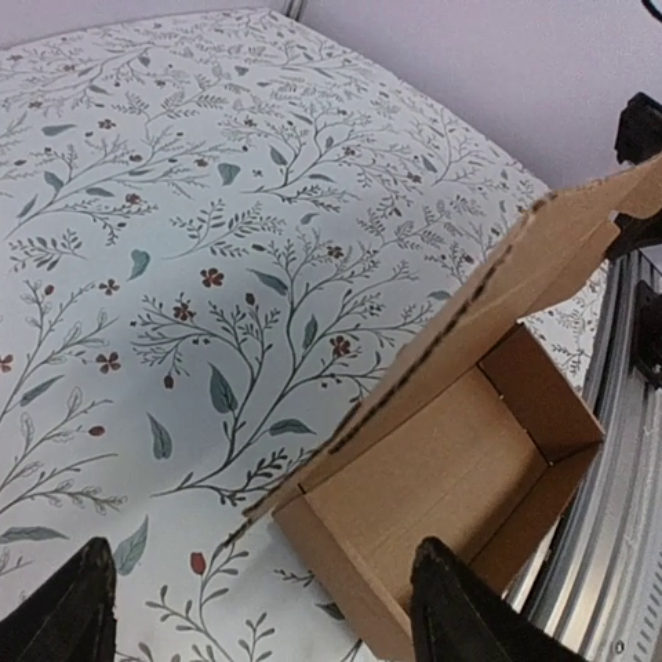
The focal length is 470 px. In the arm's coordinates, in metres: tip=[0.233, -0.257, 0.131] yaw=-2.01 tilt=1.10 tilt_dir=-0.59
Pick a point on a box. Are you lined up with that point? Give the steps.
Box: pixel (470, 447)
Going straight down, the gripper lands at: (188, 598)
Offset right in the image: about 0.173 m
Offset up in the image: about 0.090 m
Image right, in the arm's axes = (cos(yaw), sin(yaw)) = (cos(-2.01), sin(-2.01)) = (-0.425, -0.905)
Image up, in the arm's axes = (-sin(yaw), cos(yaw)) = (0.905, -0.425)
Move = offset right * image right + offset up * image up = 0.173 * (-0.425, -0.905) + 0.090 * (0.905, -0.425) = (0.008, -0.195) m
New position = tip + move = (0.233, -0.257) + (0.008, -0.195) = (0.241, -0.452) m
Distance to move = sqrt(0.008^2 + (-0.195)^2) = 0.195 m
Lined up (within 0.02 m)? 0.195 >= 0.02, so no
